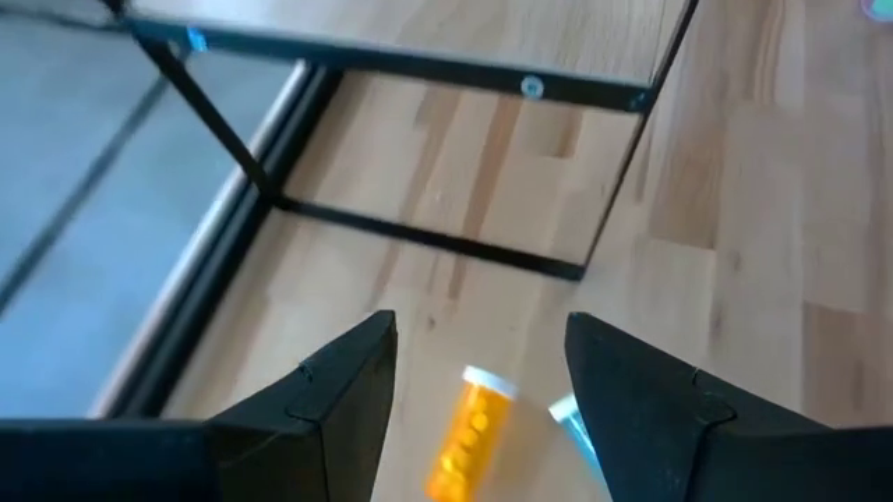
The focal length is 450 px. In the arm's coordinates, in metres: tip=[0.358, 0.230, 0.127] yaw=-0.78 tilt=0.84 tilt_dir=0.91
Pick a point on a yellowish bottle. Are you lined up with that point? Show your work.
Yellowish bottle: pixel (489, 392)
Spot straight below the gripper: (505, 411)
Offset right in the image ≈ -0.007 m
Offset up in the image ≈ 0.007 m
Image right, in the arm's axes = (cos(yaw), sin(yaw)) = (cos(-0.78), sin(-0.78)) = (0.711, -0.703)
Image up, in the arm's axes = (-sin(yaw), cos(yaw)) = (0.703, 0.711)
Move = offset right × image right + offset up × image up = -0.007 × (0.711, -0.703) + 0.007 × (0.703, 0.711) = (0.000, 0.010) m
Goal = tip + move = (0.358, 0.230) + (0.000, 0.010) = (0.358, 0.240) m
Length of the move = √(0.000² + 0.010²) = 0.010 m
Lined up (within 0.02 m)? 0.010 < 0.02, so yes
